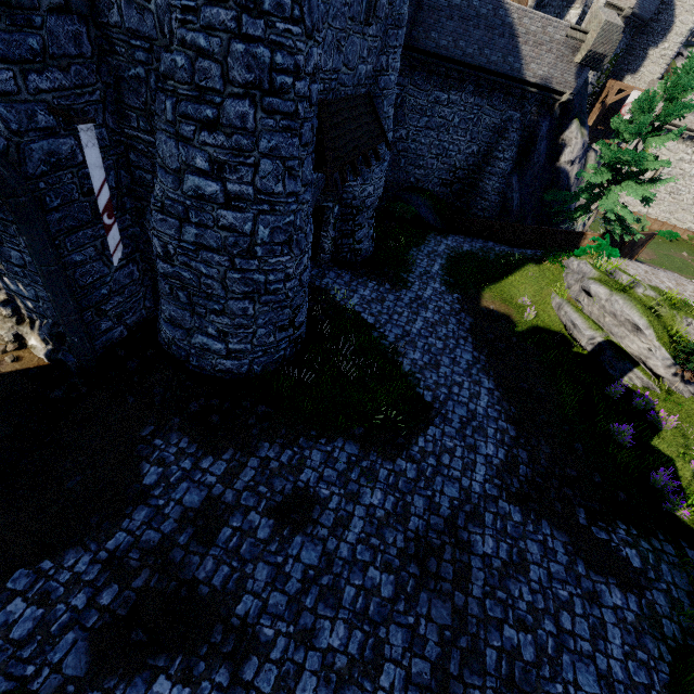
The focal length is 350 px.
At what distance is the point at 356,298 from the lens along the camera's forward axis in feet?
47.1

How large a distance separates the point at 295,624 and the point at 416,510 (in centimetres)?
353

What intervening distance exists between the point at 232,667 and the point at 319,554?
7.29ft

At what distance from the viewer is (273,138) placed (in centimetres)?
676

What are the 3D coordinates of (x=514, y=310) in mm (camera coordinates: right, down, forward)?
(7883, -1709, 16328)

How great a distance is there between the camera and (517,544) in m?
8.17

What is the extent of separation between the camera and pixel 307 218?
8781mm

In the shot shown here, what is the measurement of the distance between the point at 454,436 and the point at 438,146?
18806 mm

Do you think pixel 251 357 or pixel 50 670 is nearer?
pixel 50 670

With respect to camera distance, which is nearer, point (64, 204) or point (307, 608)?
point (307, 608)

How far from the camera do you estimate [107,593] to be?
6.11 metres

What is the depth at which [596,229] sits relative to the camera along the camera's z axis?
31047 mm

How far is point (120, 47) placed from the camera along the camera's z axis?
21.9ft

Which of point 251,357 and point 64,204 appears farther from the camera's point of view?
point 251,357

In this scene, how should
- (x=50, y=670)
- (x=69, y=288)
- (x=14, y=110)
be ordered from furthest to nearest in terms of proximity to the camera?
(x=69, y=288) → (x=14, y=110) → (x=50, y=670)

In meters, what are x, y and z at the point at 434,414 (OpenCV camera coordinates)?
(2.63, 2.04, 10.46)

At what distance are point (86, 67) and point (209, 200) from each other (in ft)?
10.4

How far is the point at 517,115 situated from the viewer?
20.9 metres

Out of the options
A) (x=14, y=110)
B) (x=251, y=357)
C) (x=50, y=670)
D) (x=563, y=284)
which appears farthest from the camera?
(x=563, y=284)

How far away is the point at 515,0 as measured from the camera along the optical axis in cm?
1978

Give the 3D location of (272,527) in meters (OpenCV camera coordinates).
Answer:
(-1.59, 3.87, 7.44)

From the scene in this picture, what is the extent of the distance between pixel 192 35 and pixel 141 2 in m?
1.26

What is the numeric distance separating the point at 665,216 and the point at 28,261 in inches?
1937
